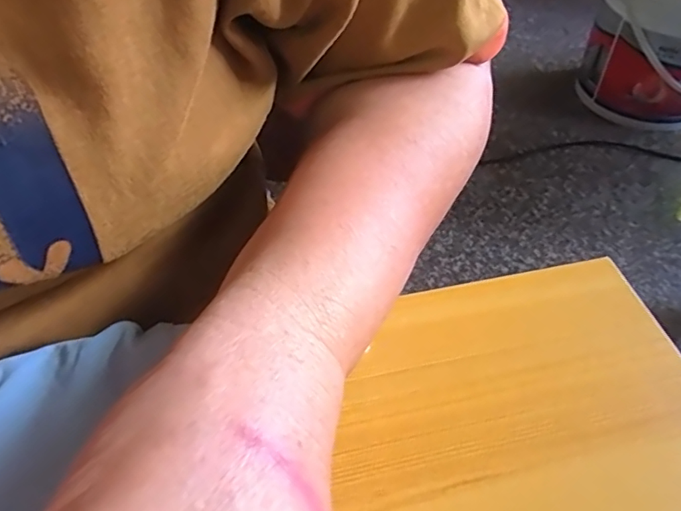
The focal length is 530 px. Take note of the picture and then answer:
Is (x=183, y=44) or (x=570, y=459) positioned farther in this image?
(x=570, y=459)

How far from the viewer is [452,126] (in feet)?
0.711

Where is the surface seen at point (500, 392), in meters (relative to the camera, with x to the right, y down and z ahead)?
(0.055, 0.046, 0.187)

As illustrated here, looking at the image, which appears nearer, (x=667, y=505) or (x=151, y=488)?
(x=151, y=488)

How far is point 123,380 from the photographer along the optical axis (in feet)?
0.600

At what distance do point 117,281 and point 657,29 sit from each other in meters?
1.142

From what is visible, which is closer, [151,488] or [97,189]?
[151,488]

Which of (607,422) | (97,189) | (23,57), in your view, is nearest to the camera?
(23,57)

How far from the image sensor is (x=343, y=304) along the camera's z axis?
0.140 m

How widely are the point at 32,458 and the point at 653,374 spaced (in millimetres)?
205

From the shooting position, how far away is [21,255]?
15.0 cm

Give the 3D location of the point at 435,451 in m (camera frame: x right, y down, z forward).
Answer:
(0.030, 0.061, 0.174)

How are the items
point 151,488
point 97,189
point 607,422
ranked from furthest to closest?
point 607,422
point 97,189
point 151,488

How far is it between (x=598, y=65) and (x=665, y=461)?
1166mm

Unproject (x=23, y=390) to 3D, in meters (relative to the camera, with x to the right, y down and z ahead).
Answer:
(-0.107, 0.045, 0.182)

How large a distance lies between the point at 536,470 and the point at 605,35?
45.36 inches

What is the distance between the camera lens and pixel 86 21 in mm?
125

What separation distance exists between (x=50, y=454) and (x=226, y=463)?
104 mm

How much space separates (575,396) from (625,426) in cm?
1.7

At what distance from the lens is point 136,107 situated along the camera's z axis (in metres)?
0.147

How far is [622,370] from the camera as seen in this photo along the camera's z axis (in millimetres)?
190

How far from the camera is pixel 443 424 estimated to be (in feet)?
0.590

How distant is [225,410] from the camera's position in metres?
0.104
